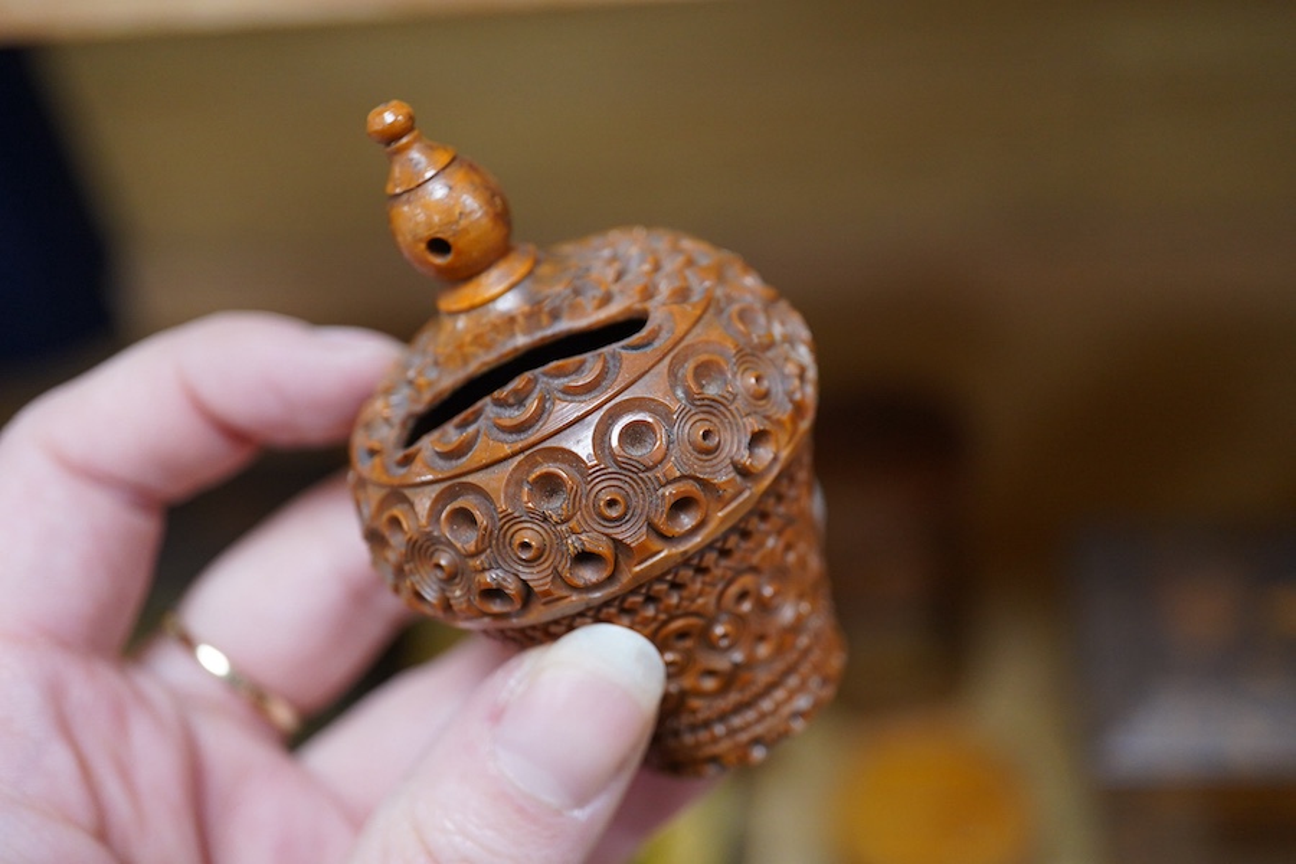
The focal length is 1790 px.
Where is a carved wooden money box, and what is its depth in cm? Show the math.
Location: (605, 454)
Endpoints: (369, 120), (801, 725)
Span in pixels = √((801 - 369)² + (725 - 120)²) = 743 px
Actual span ≈ 6.8 cm
Depth = focal length × actual span / span in pixels = 1790 × 6.8 / 743 = 16.4 cm
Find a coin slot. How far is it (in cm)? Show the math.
Location: (520, 367)
Endpoints: (405, 439), (647, 318)
Span in pixels = √((647 - 405)² + (439 - 318)²) = 271 px
Actual span ≈ 2.7 cm
Depth = focal length × actual span / span in pixels = 1790 × 2.7 / 271 = 17.8 cm
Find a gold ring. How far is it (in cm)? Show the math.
Location: (235, 678)
Endpoints: (163, 618), (297, 729)
Span in pixels = √((297 - 163)² + (729 - 618)²) = 174 px
Actual span ≈ 2.1 cm
Depth = focal length × actual span / span in pixels = 1790 × 2.1 / 174 = 21.6 cm
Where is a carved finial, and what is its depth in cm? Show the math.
Location: (439, 200)
Endpoints: (379, 105), (483, 271)
Span in pixels = √((483 - 379)² + (271 - 105)²) = 196 px
Actual span ≈ 1.8 cm
Depth = focal length × actual span / span in pixels = 1790 × 1.8 / 196 = 16.4 cm
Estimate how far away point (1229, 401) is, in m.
0.28
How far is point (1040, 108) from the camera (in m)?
0.26
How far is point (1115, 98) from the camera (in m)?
0.25
